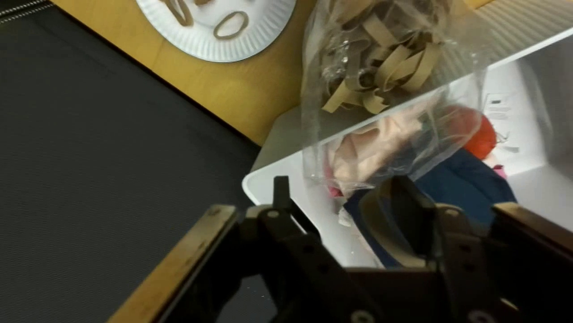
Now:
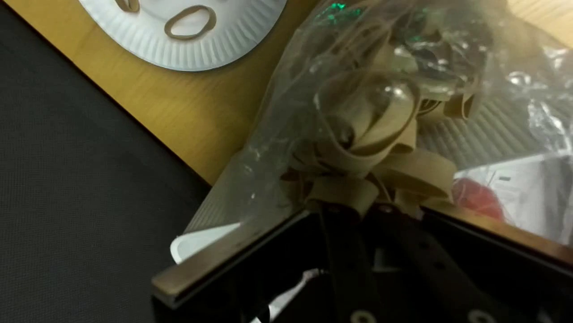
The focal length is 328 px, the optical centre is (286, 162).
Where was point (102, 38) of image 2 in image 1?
[170, 48]
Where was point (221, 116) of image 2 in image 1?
[262, 92]
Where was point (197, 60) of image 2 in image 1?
[239, 52]
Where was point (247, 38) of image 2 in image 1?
[273, 28]
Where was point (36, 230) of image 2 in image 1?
[152, 189]
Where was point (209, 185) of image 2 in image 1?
[260, 146]
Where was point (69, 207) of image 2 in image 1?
[168, 172]
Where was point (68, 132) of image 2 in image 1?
[157, 121]
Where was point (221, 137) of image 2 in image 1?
[265, 108]
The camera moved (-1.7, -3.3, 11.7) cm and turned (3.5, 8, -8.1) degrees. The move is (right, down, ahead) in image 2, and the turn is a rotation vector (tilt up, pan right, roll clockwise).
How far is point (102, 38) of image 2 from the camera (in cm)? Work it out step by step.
Same point in image 1: (170, 48)
Lens distortion: small
Corrected for the turn = (170, 48) rotated by (-3.5, -8, 8.1) degrees = (136, 45)
Disparity in x = 136 - 102 = 34 px
Pixels from centre = 136 - 286 = -150 px
Depth = (focal length * move right - pixels from centre * move ahead) / disparity = (328 * (-1.7) - (-150) * 11.7) / 34 = (-557.6 - (-1755)) / 34 = 1197.4 / 34 = 35.2 cm
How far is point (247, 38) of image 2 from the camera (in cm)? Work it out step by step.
Same point in image 1: (273, 28)
Lens distortion: small
Corrected for the turn = (273, 28) rotated by (-3.5, -8, 8.1) degrees = (245, 46)
Disparity in y = 46 - 38 = 8 px, too small to triangulate
Estimated depth: about 32.5 cm
